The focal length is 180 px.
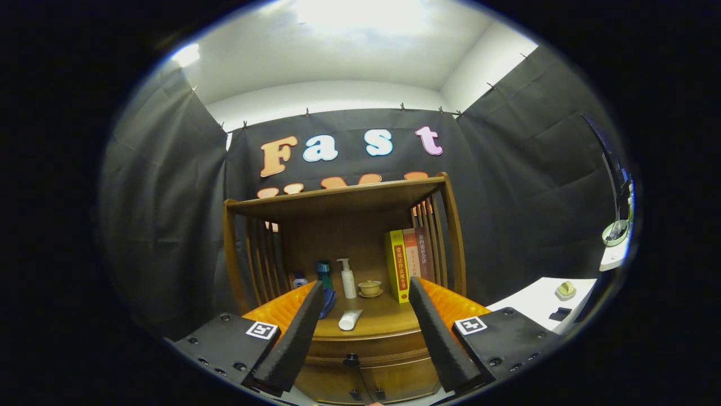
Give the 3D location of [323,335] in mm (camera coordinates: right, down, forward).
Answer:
(-112, 377, 367)

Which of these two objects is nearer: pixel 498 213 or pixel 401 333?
pixel 401 333

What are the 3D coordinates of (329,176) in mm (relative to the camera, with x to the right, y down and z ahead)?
(-220, -235, 1096)

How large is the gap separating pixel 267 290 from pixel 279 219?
321mm

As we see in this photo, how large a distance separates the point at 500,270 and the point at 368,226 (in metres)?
1.123

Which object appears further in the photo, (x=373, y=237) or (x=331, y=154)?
(x=331, y=154)

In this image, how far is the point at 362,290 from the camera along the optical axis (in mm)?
636

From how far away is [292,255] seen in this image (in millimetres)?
713

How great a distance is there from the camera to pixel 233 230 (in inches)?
16.03

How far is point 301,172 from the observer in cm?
108.7

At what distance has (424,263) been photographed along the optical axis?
1.782ft

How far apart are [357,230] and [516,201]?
1.129m

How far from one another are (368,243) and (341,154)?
0.718 metres

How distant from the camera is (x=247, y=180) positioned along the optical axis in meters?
1.040

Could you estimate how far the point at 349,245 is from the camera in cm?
72.6

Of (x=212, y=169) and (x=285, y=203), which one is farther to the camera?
(x=212, y=169)

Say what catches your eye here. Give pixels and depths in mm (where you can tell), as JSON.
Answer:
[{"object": "white tube", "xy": [350, 319], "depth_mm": 419}, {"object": "pump bottle", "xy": [348, 279], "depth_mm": 655}, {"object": "closed drawer", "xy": [366, 348], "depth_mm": 373}, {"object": "small cup", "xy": [370, 287], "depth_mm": 626}, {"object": "bench", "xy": [383, 321]}]

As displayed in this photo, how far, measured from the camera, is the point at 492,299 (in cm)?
98.5
